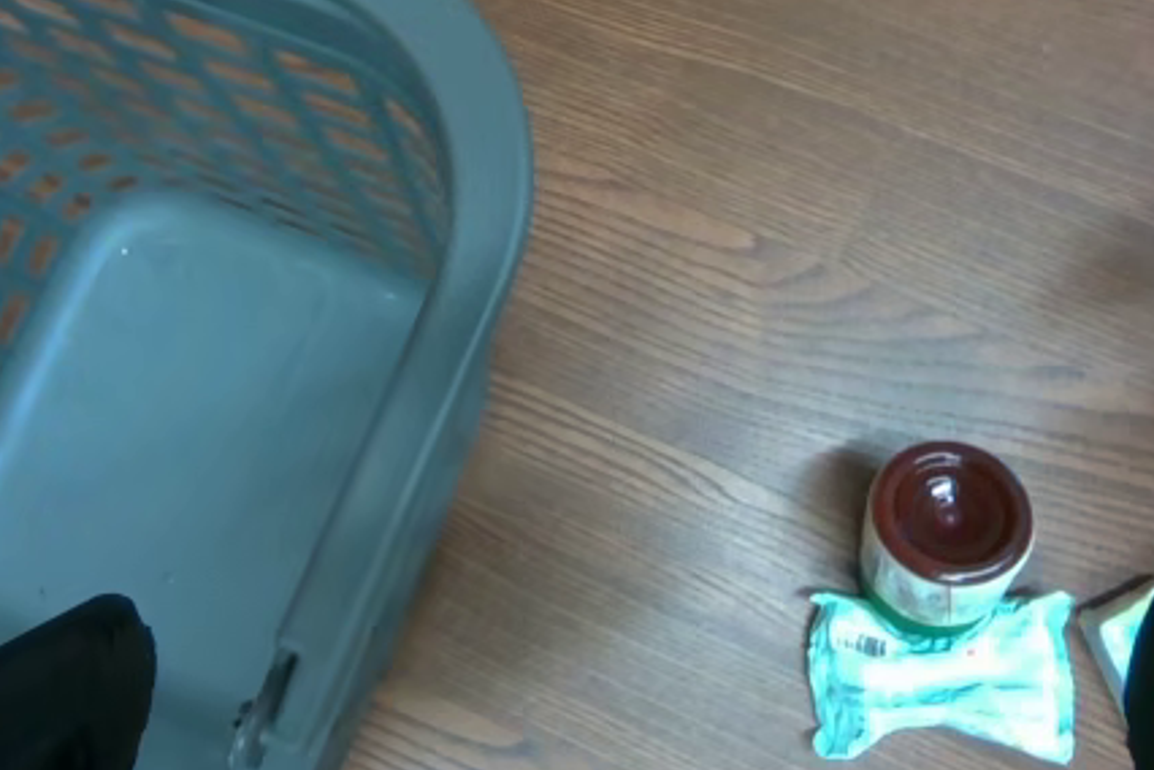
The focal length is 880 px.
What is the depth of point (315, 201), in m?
0.384
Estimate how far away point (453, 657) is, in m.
0.443
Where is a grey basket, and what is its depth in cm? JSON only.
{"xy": [136, 142], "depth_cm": 39.0}
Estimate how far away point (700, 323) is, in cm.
47.1
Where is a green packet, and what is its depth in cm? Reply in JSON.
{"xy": [979, 681], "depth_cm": 40.9}
